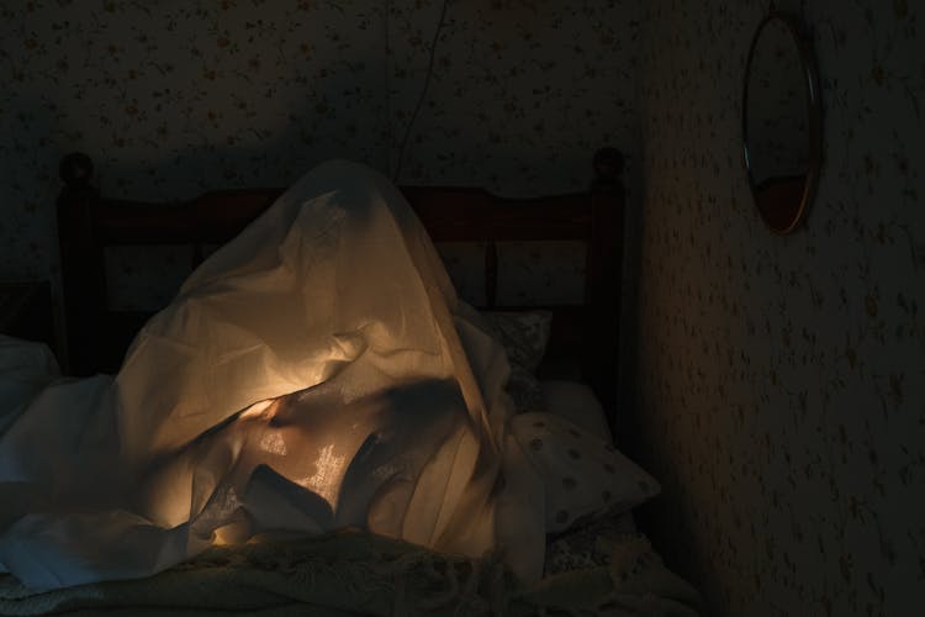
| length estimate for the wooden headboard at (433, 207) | 1.56 m |
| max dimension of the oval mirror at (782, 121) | 0.43 m |
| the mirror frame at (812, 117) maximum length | 0.40 m |
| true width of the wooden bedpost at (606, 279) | 0.09 m |
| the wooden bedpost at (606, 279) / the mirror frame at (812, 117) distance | 1.42 m |
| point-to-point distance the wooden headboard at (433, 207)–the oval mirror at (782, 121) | 1.38 m |
